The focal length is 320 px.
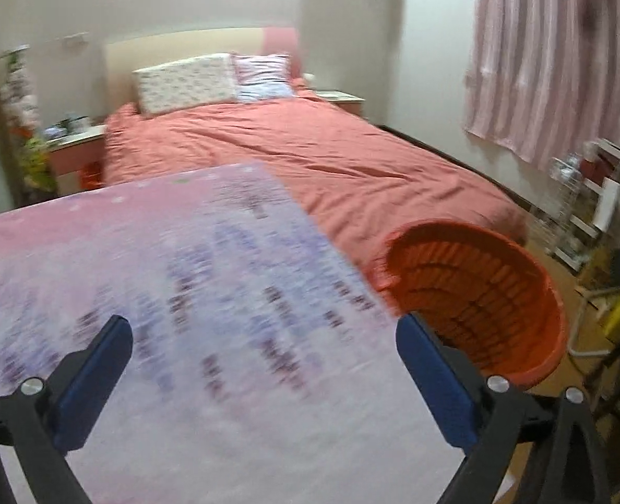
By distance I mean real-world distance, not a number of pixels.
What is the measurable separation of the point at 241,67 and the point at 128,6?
976 mm

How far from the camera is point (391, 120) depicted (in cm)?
310.8

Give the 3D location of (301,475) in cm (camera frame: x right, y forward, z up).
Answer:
(0.0, 17.4, -14.6)

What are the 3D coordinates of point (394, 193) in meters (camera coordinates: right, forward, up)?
(0.283, 1.033, 0.190)

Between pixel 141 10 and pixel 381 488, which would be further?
pixel 141 10

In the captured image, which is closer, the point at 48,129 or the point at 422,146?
the point at 48,129

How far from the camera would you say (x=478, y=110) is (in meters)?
2.18

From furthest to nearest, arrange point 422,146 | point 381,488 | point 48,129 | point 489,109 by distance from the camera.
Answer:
1. point 422,146
2. point 489,109
3. point 48,129
4. point 381,488

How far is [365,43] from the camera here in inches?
99.85

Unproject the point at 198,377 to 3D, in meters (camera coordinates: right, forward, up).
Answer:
(-0.083, 0.225, -0.099)

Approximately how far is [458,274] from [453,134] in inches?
100.53

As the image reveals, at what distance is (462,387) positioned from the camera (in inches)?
3.00

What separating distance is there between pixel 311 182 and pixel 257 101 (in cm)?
123.4

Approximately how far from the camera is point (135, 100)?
69.26 inches

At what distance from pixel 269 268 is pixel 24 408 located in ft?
0.94

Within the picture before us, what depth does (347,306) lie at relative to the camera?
30.0 centimetres

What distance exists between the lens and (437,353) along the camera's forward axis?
9.3cm

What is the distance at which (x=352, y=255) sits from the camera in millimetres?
768

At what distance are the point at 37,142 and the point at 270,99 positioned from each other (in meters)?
1.67

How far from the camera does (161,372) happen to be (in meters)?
0.22

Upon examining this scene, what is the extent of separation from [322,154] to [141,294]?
116.1 centimetres

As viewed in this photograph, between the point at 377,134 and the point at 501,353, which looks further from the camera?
the point at 377,134

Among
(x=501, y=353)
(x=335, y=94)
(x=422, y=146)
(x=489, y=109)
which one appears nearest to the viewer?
(x=501, y=353)
